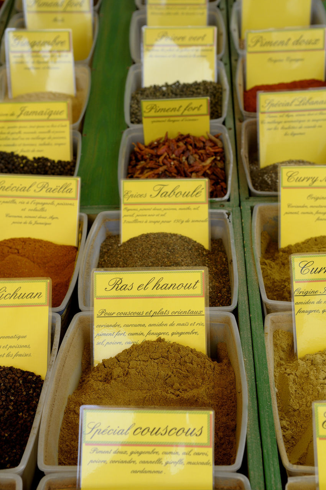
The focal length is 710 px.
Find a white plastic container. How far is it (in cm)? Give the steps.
Location: (74, 372)
Edge pixels: (46, 400), (243, 366)
Size in pixels = sqrt((243 - 46)**2 + (400 - 366)**2) = 200 px
Actual size ~ 16.0 cm
Depth = focal length * actual size / size in pixels = 710 * 16.0 / 200 = 56.8 cm
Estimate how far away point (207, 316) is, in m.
0.585
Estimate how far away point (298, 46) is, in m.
0.852
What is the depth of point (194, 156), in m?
0.767
